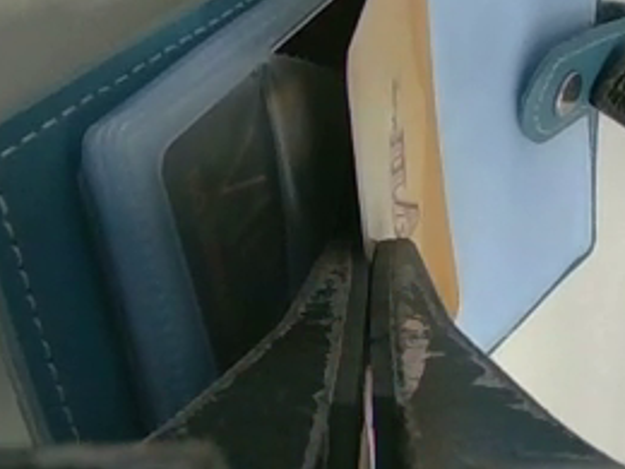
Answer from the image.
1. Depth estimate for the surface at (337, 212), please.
14.7 cm
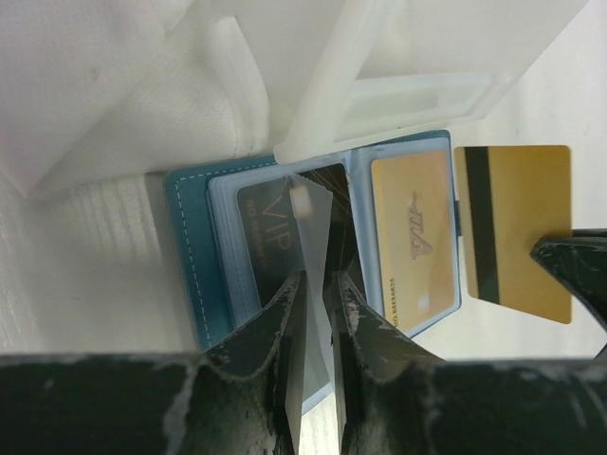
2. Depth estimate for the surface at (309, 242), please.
15.6 cm
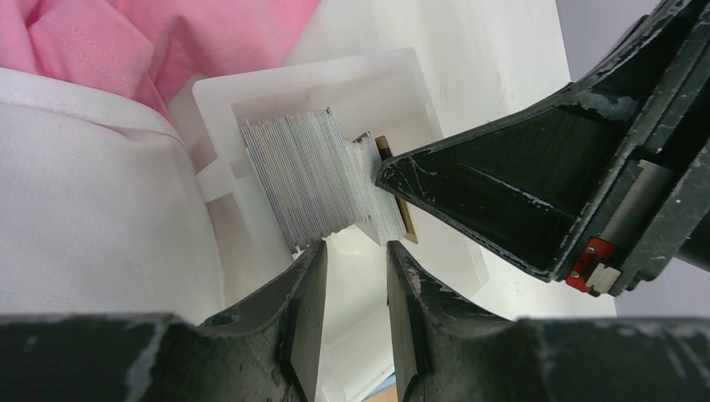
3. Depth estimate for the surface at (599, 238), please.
12.1 cm
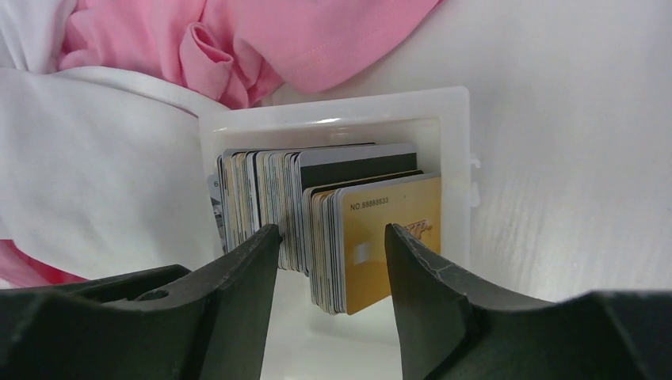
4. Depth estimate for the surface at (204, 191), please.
21.8 cm
